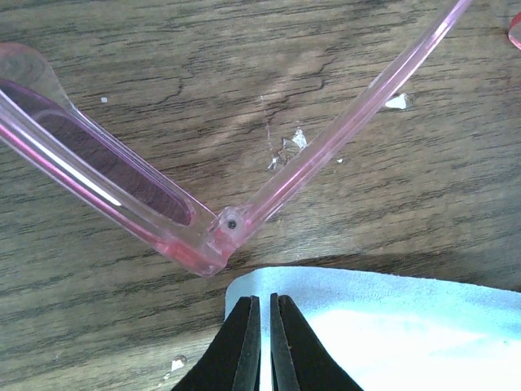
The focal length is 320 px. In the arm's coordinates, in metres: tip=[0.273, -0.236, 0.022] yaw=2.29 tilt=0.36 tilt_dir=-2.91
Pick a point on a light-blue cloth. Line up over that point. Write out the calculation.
Light-blue cloth: pixel (400, 333)
Where the gripper would land: (258, 296)
Offset right in the picture: about 0.054 m
Offset up in the picture: about -0.020 m
Picture right, in the arm's axes = (cos(yaw), sin(yaw)) = (cos(2.29), sin(2.29)) = (-0.659, 0.752)
Picture up, in the arm's axes = (-sin(yaw), cos(yaw)) = (-0.752, -0.659)
Move = offset right * picture right + offset up * picture up = 0.054 * (-0.659, 0.752) + (-0.020) * (-0.752, -0.659) = (-0.021, 0.054) m
New position = tip + move = (0.273, -0.236) + (-0.021, 0.054) = (0.252, -0.182) m
Length of the move = sqrt((-0.021)^2 + 0.054^2) = 0.058 m
Lined up before the move (within 0.02 m)? 0.058 >= 0.02, so no
